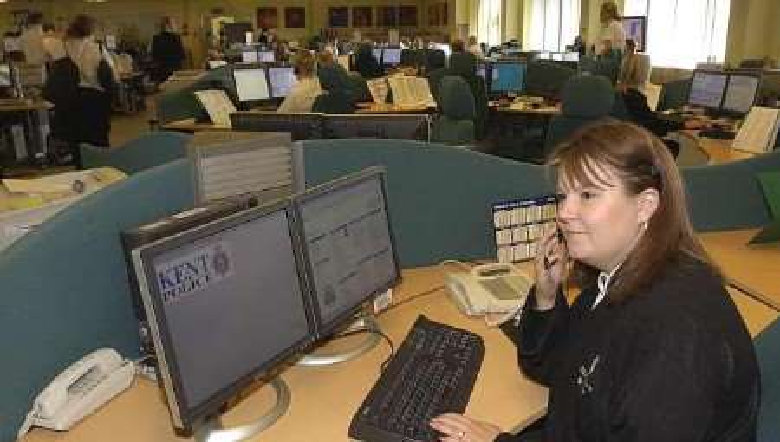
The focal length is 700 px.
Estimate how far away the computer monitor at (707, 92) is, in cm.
546.1
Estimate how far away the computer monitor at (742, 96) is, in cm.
506.6
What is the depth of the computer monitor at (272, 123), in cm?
248.8
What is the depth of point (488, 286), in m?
1.958
